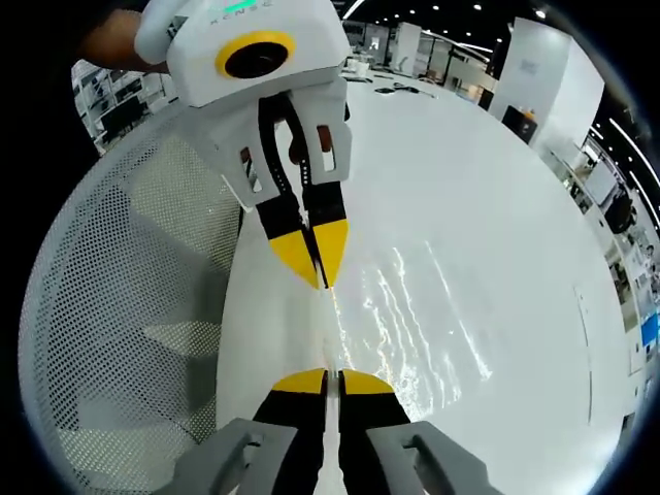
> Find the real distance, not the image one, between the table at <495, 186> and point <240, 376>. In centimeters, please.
51.3 cm.
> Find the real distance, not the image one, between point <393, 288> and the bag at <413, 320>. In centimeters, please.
3.6 cm.
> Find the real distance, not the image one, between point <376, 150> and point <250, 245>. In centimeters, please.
26.6 cm.
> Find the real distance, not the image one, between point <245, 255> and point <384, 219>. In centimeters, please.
15.8 cm.
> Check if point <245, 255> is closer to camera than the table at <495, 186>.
Yes.
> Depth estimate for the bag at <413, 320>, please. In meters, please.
0.184 m.
